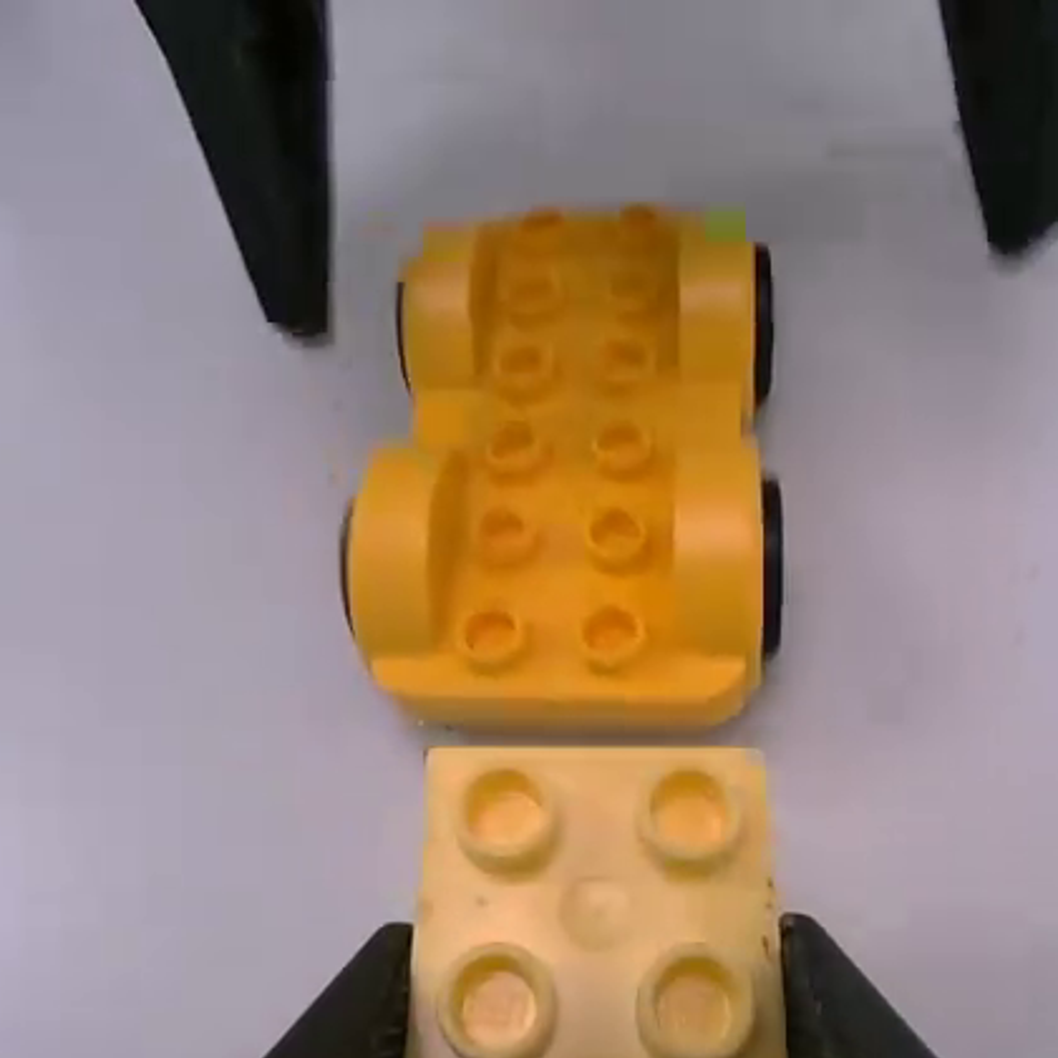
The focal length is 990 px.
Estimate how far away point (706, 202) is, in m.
0.205
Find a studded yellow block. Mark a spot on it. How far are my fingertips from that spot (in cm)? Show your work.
Where the fingertips would meet: pixel (594, 978), depth ≈ 9.5 cm
Studded yellow block: pixel (598, 1018), depth ≈ 8.1 cm
Ahead = object depth − fingertip depth = 8.1 − 9.5 = -1.4 cm
Right of the fingertips ≈ 0.0 cm
Down from the fingertips ≈ -0.2 cm
Total distance = √(ahead² + right² + down²) = √((-1.4)² + 0.0² + (-0.2)²) = 1.4 cm
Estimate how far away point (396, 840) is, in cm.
14.5
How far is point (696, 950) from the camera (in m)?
0.081
